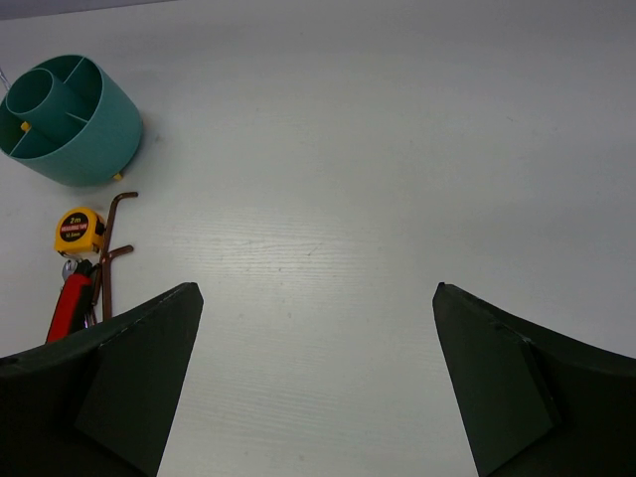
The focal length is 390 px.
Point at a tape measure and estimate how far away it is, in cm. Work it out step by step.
Location: (82, 226)
Edge pixels: (56, 231), (103, 231)
Size in pixels = 103 - 56 = 47 px
Physical size: about 5.8 cm
Depth = focal length * physical size / size in pixels = 390 * 5.8 / 47 = 48.1 cm
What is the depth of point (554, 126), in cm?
41.2
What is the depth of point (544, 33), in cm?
45.3
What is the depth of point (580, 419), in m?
0.065
